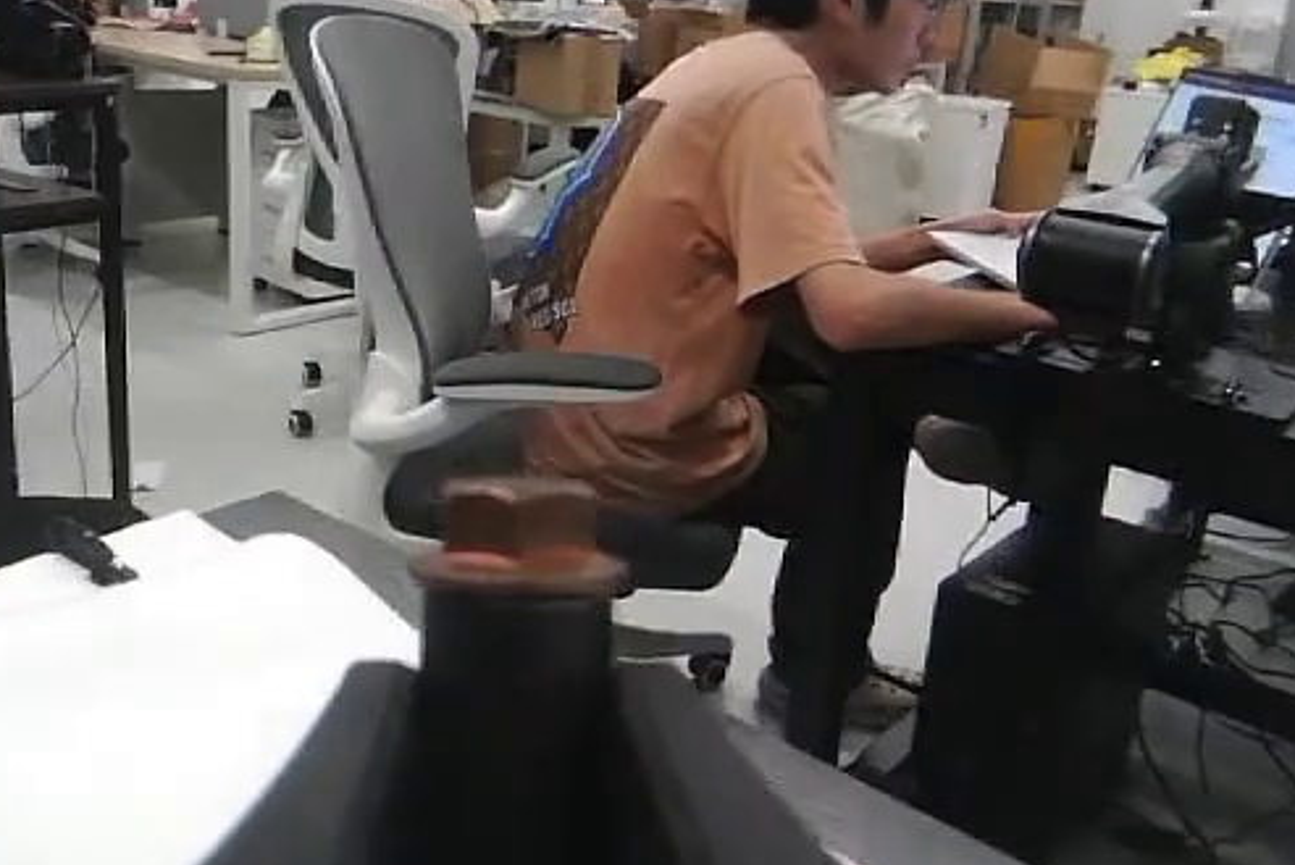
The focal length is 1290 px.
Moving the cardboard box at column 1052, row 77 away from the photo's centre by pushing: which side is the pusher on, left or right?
left
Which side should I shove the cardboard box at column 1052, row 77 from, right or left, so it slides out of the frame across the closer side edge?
left
